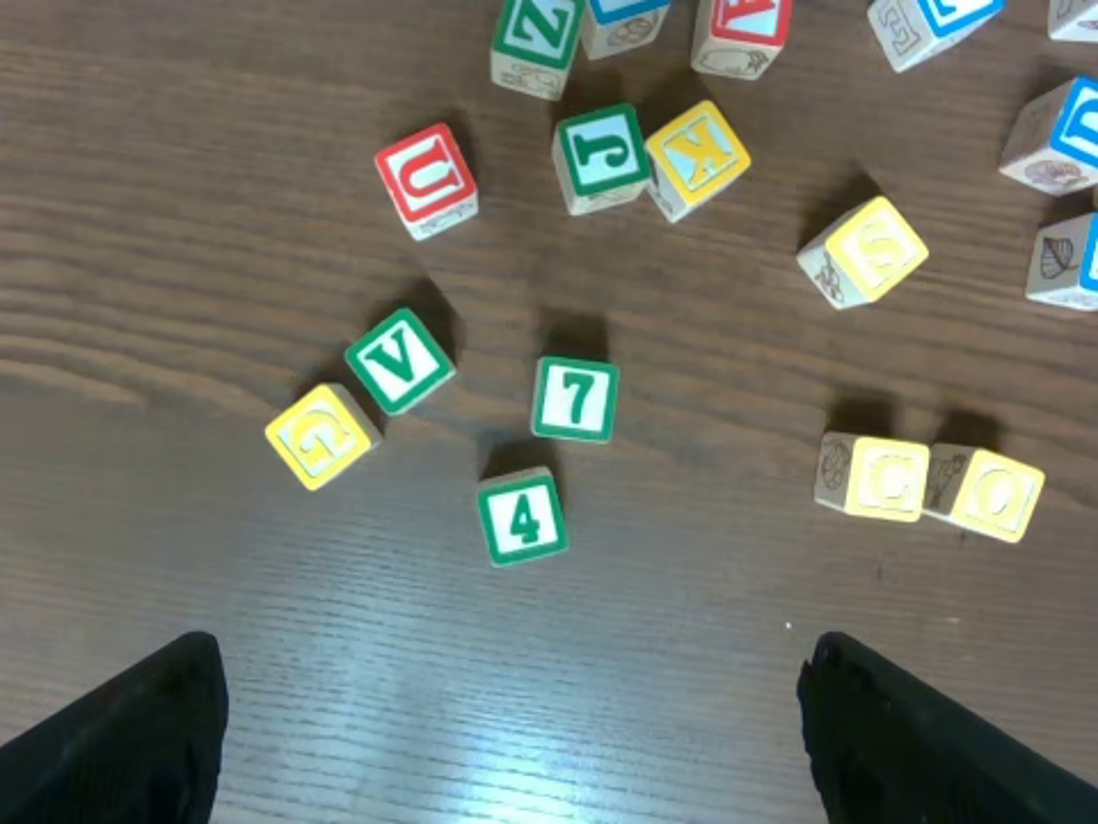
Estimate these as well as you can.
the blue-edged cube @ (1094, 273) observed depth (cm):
28.1
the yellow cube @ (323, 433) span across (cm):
3.4
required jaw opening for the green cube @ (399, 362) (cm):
3.2
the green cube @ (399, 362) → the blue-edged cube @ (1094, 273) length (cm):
26.7
